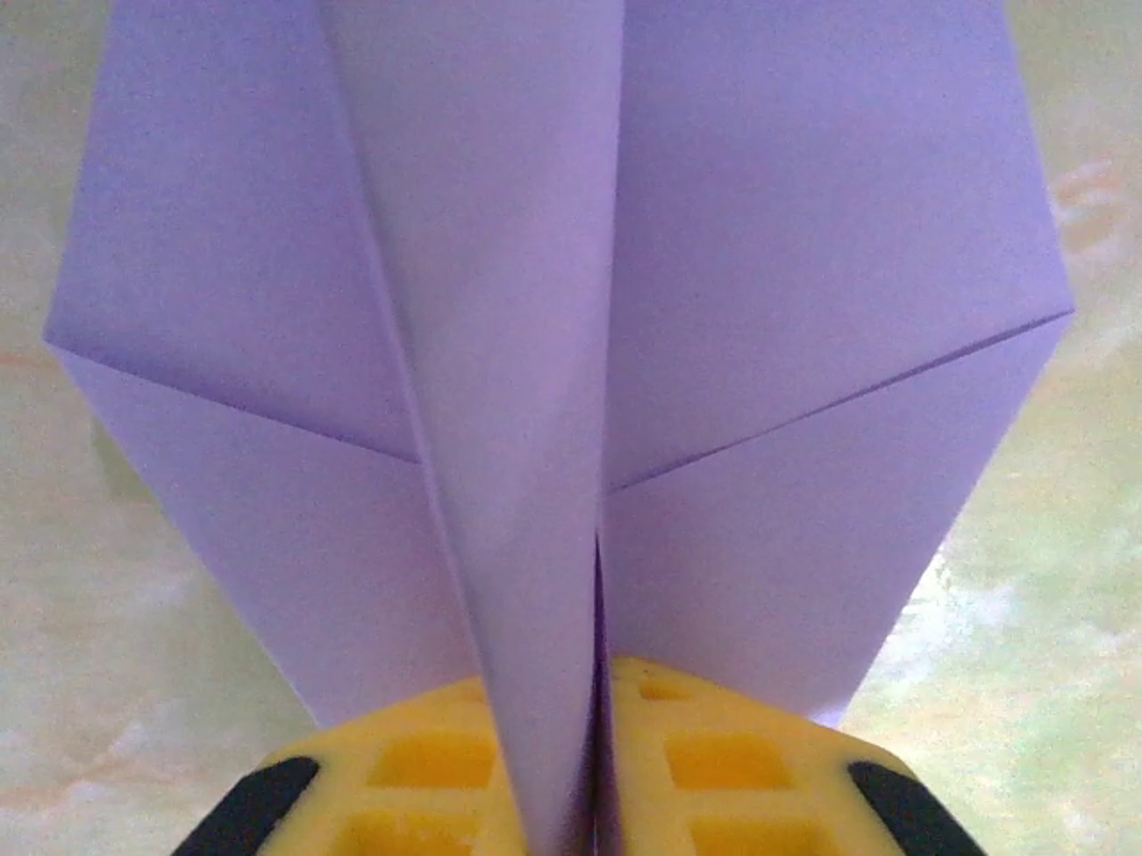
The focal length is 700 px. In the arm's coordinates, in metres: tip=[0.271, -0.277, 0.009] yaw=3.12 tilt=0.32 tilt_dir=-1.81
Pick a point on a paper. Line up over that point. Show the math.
Paper: at (771, 268)
Where the gripper would land: (579, 646)
Error right in the picture ≈ 0.021 m
Error up in the picture ≈ 0.049 m
Picture right, in the arm's axes = (cos(yaw), sin(yaw)) = (cos(3.12), sin(3.12)) = (-1.000, 0.022)
Picture up, in the arm's axes = (-sin(yaw), cos(yaw)) = (-0.022, -1.000)
Move = error right × picture right + error up × picture up = 0.021 × (-1.000, 0.022) + 0.049 × (-0.022, -1.000) = (-0.022, -0.049) m
Target = tip + move = (0.271, -0.277) + (-0.022, -0.049) = (0.249, -0.326) m
Length of the move = √((-0.022)² + (-0.049)²) = 0.054 m
Lined up to begin with (within 0.02 m)? 0.054 ≥ 0.02, so no
